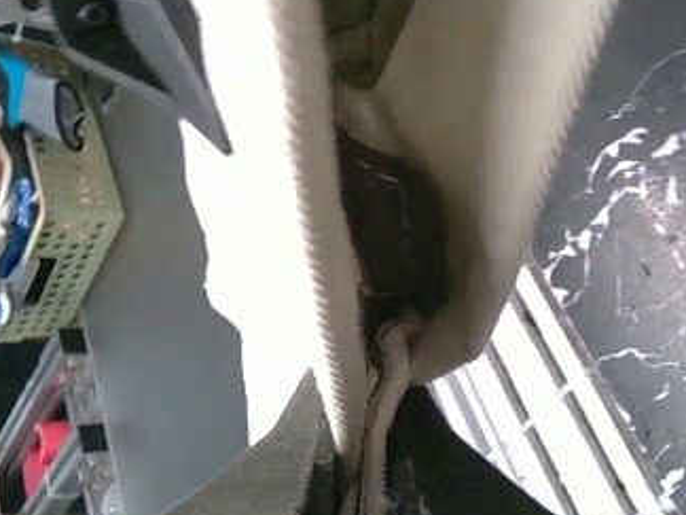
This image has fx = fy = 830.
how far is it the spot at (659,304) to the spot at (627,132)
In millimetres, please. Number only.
80
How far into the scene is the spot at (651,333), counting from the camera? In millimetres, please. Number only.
358
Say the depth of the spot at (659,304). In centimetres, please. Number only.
35.6
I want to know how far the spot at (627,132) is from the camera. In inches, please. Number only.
14.8
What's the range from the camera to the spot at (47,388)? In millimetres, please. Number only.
899
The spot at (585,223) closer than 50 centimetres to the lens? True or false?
true
